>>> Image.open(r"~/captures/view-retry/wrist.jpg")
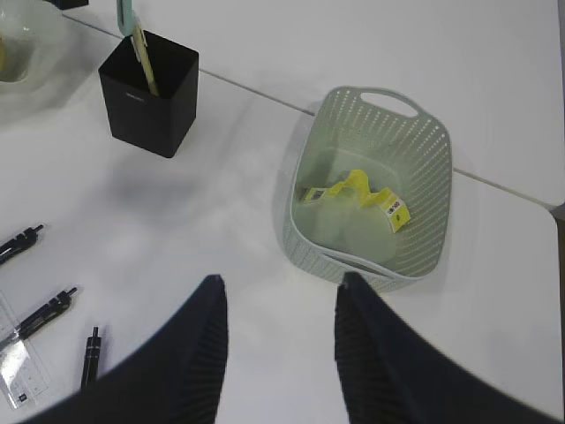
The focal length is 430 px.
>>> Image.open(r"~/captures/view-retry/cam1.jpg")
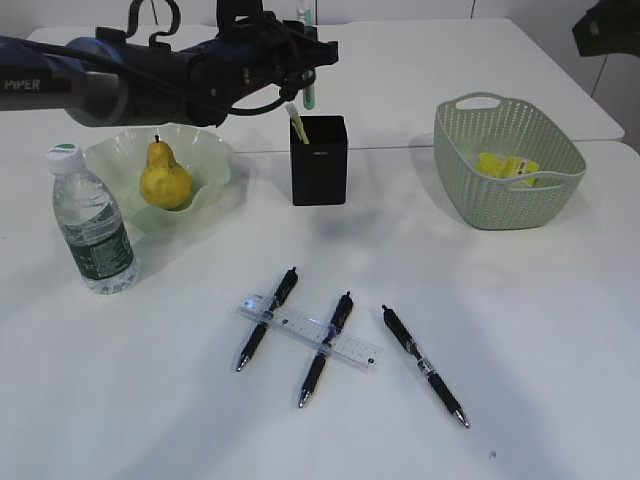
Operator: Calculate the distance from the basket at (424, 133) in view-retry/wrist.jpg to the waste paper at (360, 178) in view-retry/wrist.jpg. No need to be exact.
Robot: 9 cm
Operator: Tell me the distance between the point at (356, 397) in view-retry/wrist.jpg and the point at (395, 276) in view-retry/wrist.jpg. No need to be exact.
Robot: 29 cm
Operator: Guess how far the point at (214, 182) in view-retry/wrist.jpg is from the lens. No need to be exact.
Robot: 49 cm
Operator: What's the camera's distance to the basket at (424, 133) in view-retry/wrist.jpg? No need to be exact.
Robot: 50 cm
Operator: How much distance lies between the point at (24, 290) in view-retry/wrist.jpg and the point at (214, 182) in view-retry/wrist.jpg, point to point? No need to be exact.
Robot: 21 cm
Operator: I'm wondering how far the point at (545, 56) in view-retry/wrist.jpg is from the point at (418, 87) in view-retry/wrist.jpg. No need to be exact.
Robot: 26 cm
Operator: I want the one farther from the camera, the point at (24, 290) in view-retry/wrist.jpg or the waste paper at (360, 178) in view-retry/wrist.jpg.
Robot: the waste paper at (360, 178) in view-retry/wrist.jpg
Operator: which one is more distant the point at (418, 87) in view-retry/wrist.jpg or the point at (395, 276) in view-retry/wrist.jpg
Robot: the point at (418, 87) in view-retry/wrist.jpg
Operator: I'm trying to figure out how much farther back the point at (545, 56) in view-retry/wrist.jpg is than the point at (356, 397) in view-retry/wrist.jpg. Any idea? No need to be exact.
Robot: 63 cm
